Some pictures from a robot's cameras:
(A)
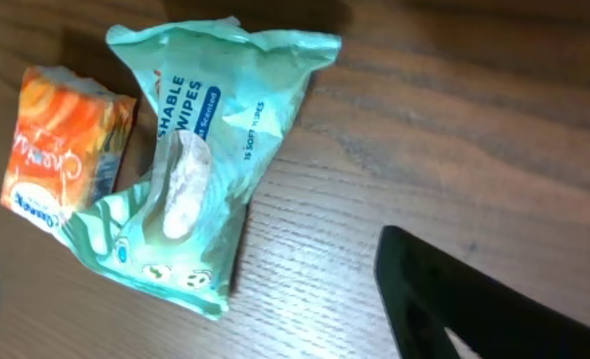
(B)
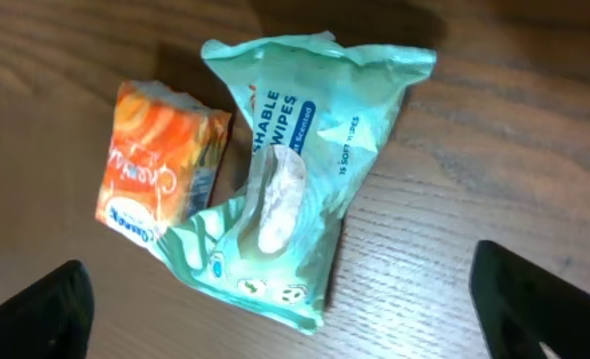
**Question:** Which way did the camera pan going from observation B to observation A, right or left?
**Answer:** right

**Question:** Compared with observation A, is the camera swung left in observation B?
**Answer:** yes

